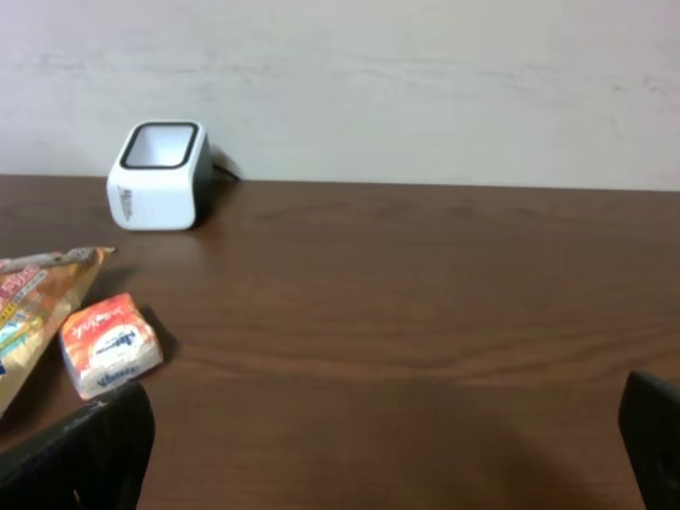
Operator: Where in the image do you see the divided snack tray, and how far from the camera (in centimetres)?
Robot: The camera can't see the divided snack tray from here.
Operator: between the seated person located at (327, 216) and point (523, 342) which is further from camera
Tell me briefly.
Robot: I can't see the seated person here.
